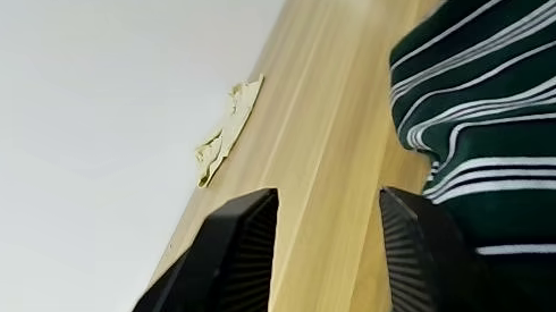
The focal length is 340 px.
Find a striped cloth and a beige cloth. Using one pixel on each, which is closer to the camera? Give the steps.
Striped cloth: pixel (533, 89), depth ≈ 12.7 cm
Beige cloth: pixel (213, 151), depth ≈ 66.1 cm
Compare the depths: 12.7 < 66.1
Closer to the camera: striped cloth
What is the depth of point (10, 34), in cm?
55.7
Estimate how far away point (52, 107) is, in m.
0.574
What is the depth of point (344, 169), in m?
0.235
